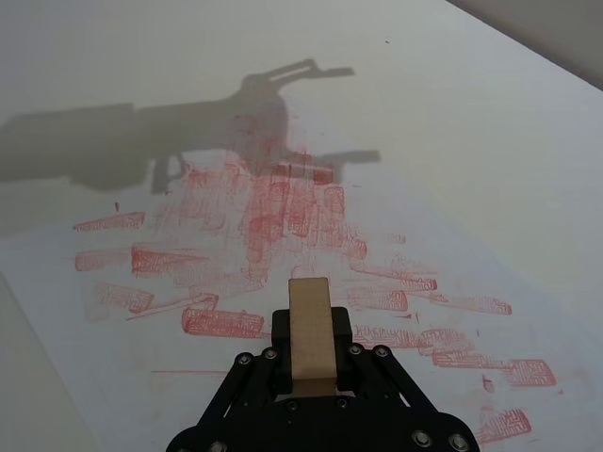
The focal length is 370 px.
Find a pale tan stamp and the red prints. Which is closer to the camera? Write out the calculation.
Pale tan stamp: at (309, 313), depth: about 15.2 cm
Red prints: at (225, 323), depth: about 18.6 cm
Compare the depths: 15.2 < 18.6
Answer: pale tan stamp
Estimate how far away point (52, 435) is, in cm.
15.8
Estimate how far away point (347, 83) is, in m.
0.277
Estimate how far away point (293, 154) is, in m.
0.249
